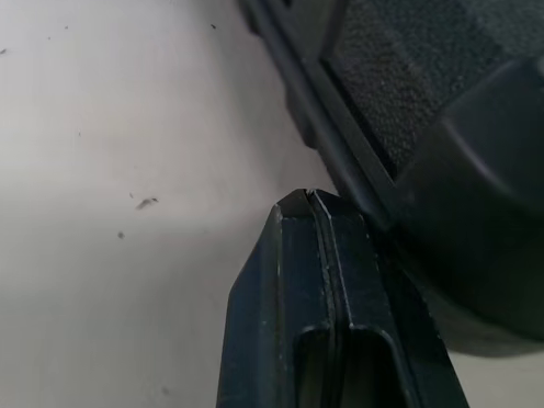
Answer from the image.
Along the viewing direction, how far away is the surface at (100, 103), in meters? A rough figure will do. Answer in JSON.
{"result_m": 0.12}
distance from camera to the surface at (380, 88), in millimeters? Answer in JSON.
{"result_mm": 72}
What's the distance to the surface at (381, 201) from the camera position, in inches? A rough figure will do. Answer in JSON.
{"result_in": 3}
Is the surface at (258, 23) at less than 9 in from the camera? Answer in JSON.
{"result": true}
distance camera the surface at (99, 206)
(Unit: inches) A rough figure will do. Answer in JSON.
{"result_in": 4}
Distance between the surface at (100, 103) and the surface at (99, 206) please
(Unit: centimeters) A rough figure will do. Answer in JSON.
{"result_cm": 3}
